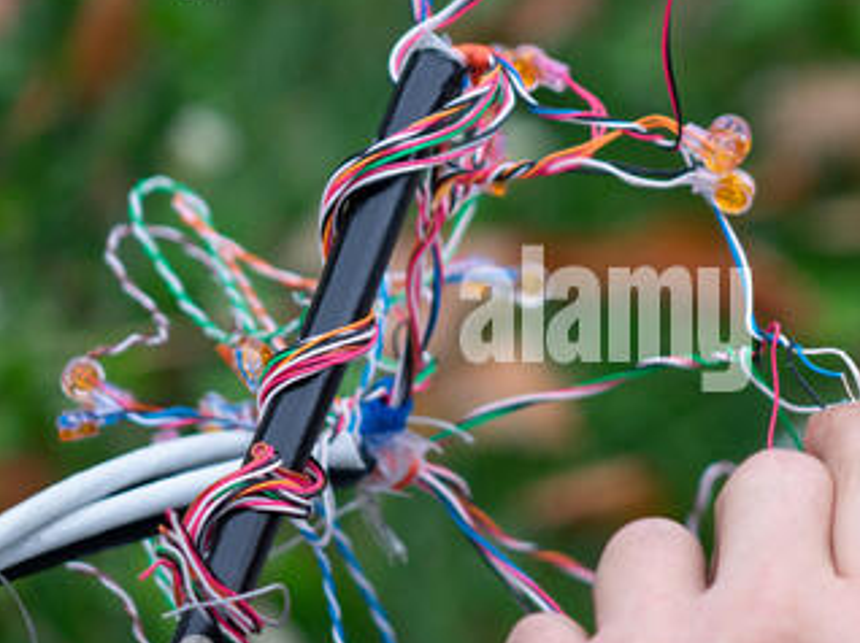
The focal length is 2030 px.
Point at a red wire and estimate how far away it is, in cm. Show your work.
Pixel: (774, 384)
Endpoints: (769, 449), (774, 322)
Apparent size = √((774 − 769)² + (449 − 322)²) = 127 px
True size ≈ 2.3 cm
Depth = focal length × true size ÷ apparent size = 2030 × 2.3 ÷ 127 = 36.8 cm
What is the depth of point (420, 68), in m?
0.340
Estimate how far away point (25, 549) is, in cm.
33.8
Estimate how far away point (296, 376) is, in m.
0.327
